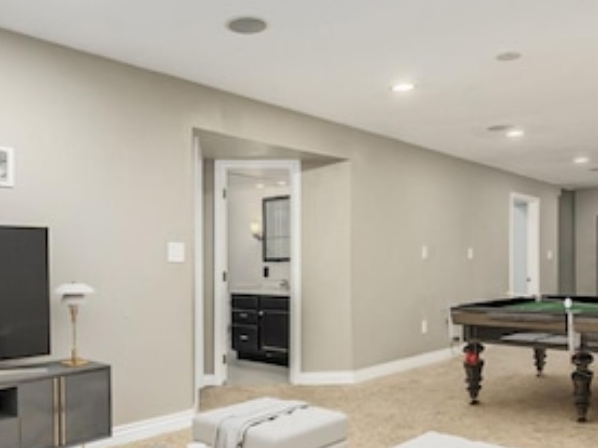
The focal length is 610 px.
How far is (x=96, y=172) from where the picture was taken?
386 cm

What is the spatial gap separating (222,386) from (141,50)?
129 inches

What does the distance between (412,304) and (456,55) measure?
11.2 feet

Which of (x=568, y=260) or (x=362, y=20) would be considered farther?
(x=568, y=260)

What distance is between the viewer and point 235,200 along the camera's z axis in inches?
317

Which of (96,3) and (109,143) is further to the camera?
(109,143)

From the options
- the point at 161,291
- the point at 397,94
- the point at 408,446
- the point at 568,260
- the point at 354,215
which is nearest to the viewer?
the point at 408,446

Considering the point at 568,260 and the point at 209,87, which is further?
the point at 568,260

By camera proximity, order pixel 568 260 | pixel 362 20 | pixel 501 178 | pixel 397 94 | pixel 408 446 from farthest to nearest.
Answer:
pixel 568 260, pixel 501 178, pixel 397 94, pixel 362 20, pixel 408 446

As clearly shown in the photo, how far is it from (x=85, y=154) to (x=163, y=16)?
102cm

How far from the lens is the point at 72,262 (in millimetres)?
3693

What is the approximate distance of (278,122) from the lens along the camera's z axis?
5.29 m

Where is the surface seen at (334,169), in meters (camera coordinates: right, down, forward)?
(0.32, -0.51, 6.09)

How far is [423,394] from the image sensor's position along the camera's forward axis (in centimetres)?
543

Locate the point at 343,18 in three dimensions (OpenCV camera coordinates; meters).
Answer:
(0.23, -1.12, 3.50)

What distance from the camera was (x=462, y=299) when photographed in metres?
7.88

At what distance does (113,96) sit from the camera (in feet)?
13.1

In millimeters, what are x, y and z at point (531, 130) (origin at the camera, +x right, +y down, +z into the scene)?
(2289, -899, 6418)

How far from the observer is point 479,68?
14.5ft

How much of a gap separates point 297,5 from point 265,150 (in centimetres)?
227

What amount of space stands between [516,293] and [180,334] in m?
6.70

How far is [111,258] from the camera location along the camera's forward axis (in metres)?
3.91

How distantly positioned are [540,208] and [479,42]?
6836 mm
